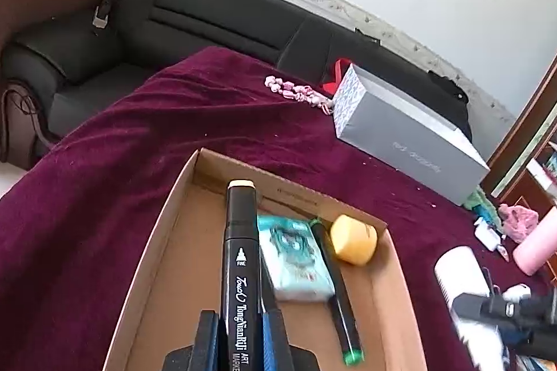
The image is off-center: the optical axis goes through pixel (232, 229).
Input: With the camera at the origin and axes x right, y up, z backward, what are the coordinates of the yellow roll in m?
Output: (0.101, -0.005, -0.291)
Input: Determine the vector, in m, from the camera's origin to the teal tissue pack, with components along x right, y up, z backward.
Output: (0.043, -0.023, -0.256)
